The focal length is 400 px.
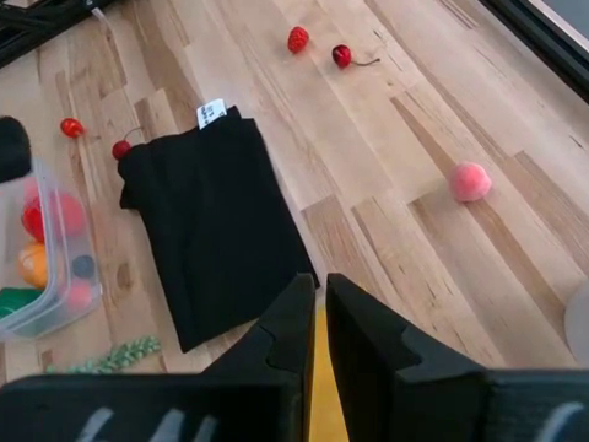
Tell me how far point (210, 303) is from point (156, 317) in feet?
0.211

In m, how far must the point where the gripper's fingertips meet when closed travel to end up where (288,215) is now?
0.285

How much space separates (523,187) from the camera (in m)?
0.352

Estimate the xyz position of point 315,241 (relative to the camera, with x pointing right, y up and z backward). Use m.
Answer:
(0.020, -0.019, -0.381)

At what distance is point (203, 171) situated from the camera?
0.429 meters

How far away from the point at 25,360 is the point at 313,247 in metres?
0.326

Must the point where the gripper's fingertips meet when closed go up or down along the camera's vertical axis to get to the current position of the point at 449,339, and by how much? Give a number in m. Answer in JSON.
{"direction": "down", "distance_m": 0.076}

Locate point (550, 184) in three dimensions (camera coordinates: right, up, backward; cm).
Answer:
(22.0, 3.1, -34.7)

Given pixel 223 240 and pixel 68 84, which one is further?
pixel 68 84

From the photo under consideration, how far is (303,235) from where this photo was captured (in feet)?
1.269

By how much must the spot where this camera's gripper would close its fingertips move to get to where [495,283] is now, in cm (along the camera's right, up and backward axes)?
(15.5, -3.2, -21.9)

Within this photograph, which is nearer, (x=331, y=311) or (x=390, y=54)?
(x=331, y=311)

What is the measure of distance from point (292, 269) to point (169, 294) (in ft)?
0.408

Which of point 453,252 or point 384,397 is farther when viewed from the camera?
point 453,252

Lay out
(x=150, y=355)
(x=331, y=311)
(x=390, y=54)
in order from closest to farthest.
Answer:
1. (x=331, y=311)
2. (x=150, y=355)
3. (x=390, y=54)

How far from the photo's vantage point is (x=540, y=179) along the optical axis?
351 millimetres

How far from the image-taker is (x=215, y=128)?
17.82 inches

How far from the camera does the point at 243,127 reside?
17.56 inches

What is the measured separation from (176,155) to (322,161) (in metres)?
0.161

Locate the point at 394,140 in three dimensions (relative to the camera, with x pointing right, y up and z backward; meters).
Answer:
(0.099, 0.080, -0.401)

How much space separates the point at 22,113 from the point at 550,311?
2.265 ft

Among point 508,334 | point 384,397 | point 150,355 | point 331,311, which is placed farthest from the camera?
point 150,355

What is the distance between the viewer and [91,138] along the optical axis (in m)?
0.515

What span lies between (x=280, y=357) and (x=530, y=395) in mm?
36

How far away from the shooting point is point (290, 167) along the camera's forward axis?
420mm

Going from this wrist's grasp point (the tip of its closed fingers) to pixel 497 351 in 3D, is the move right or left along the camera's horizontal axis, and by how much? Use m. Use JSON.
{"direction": "right", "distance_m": 0.148}

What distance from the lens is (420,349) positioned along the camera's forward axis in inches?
2.58
